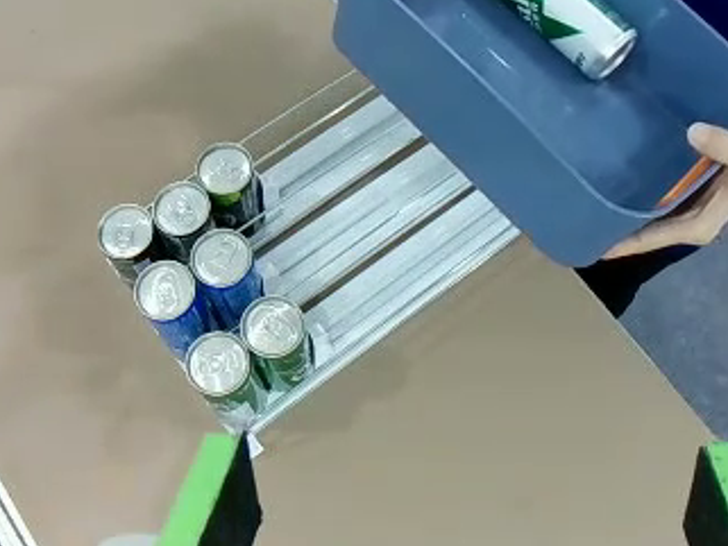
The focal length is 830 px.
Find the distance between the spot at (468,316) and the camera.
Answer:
Looks like 80.0 centimeters.
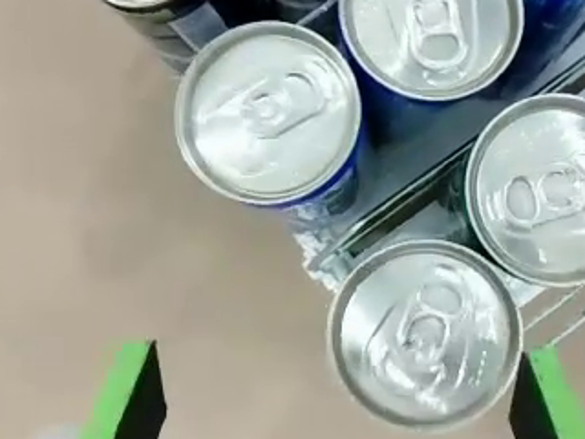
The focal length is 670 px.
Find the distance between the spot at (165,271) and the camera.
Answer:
Looks like 35.8 centimeters.
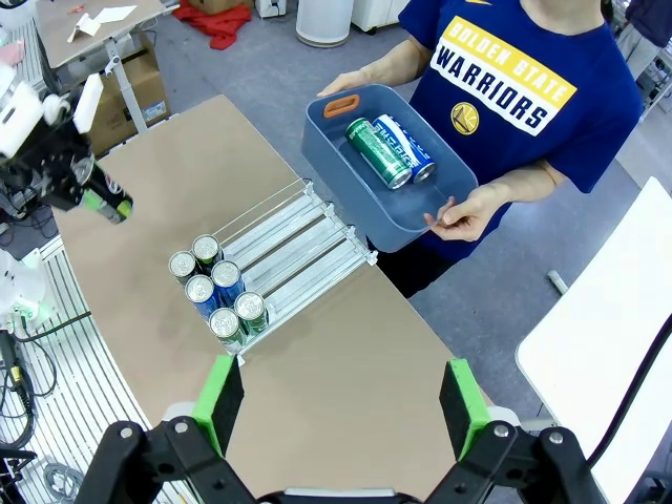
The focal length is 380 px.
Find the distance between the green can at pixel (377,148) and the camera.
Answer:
Looks like 71.7 centimeters.
